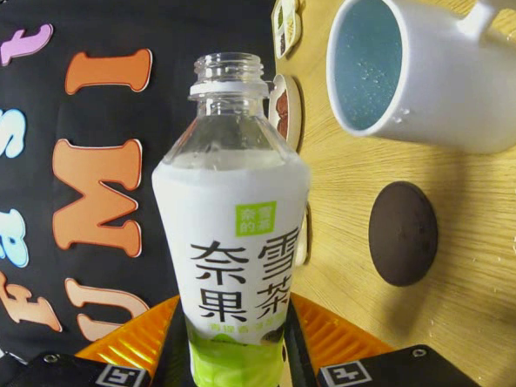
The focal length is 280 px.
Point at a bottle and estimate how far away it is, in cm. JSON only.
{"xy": [230, 179], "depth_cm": 8.1}
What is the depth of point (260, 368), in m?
0.110
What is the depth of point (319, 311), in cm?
11.6
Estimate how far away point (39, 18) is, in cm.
67.7
